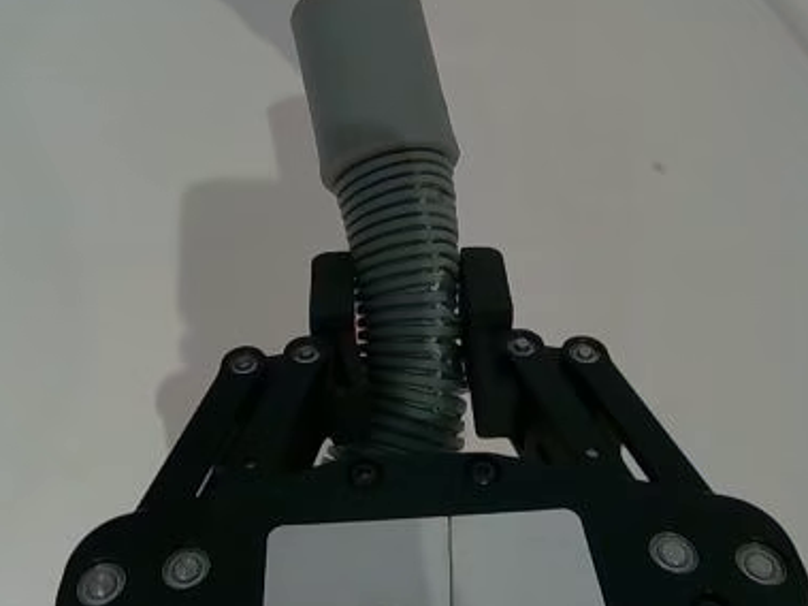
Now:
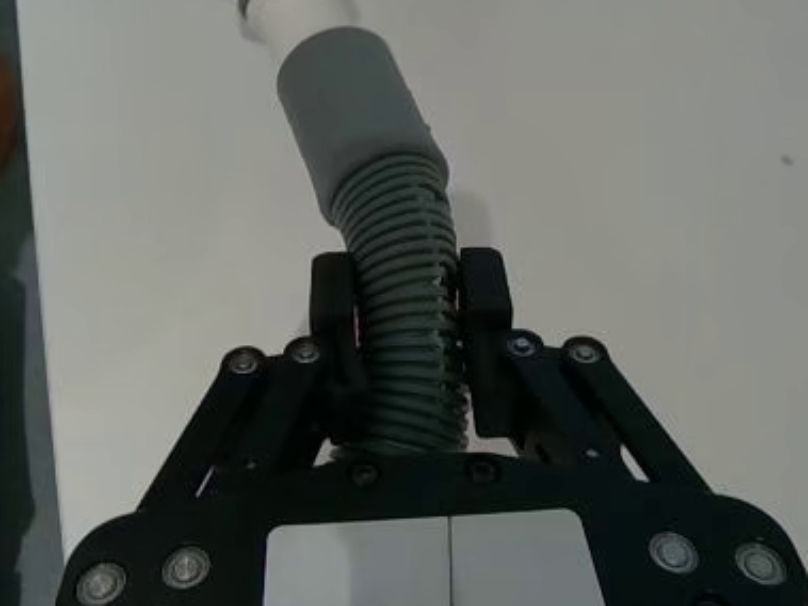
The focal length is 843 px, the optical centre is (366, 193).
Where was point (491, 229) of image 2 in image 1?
hidden
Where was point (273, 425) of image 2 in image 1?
on the gripper
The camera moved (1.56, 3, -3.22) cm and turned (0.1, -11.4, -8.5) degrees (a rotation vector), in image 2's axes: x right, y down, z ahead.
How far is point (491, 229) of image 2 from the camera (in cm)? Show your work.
In image 1: hidden, so can't triangulate
Depth ≈ 33.9 cm
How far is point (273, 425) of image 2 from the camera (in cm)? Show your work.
In image 1: it moves with the camera, so can't triangulate
Depth ≈ 14.1 cm
